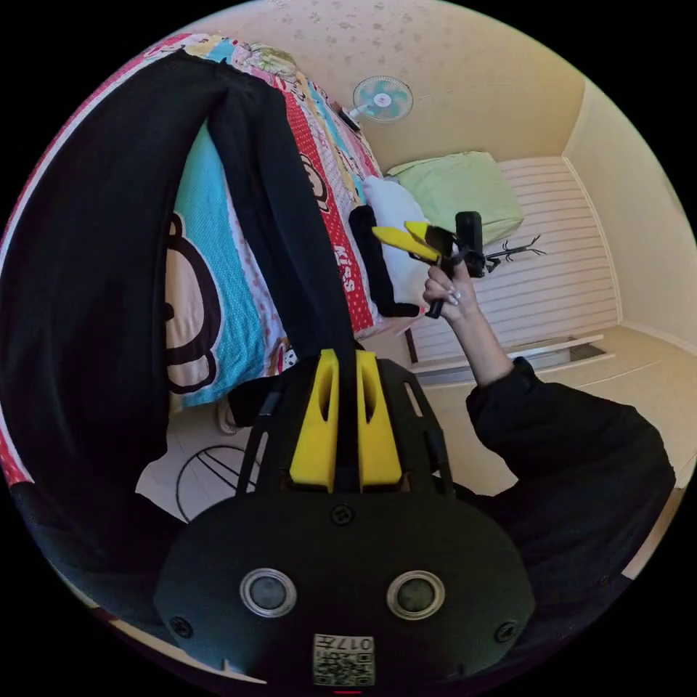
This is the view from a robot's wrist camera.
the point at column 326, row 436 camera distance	7.4 centimetres
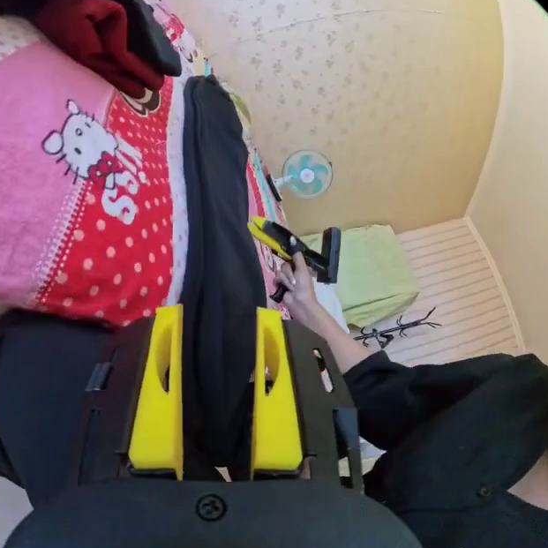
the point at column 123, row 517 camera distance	2.9 centimetres
